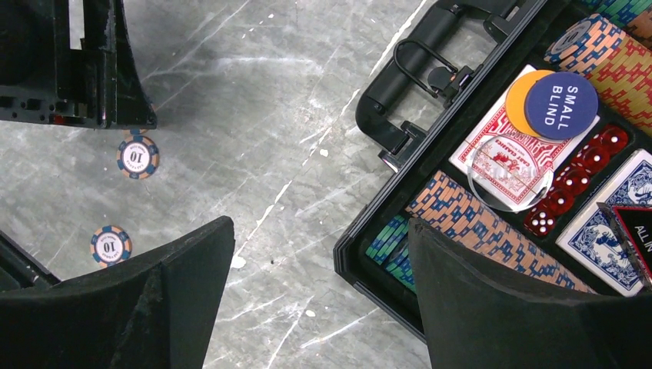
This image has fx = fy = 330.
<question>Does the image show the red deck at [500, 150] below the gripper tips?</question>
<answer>No.</answer>
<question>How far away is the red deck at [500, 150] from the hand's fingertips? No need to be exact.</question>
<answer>7 in.</answer>
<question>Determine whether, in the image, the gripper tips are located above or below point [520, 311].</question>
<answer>Above.</answer>
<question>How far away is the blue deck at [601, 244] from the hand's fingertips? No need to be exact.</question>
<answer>9 in.</answer>
